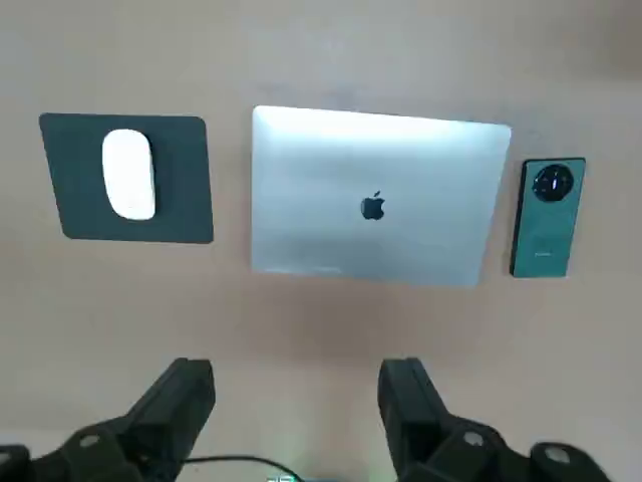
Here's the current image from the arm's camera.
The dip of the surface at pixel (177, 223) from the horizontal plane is 1°.
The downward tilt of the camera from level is 71°.
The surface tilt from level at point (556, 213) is 1°.
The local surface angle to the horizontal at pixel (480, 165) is 0°.
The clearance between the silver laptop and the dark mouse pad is 5.3 cm.
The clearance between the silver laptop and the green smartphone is 2.5 cm.
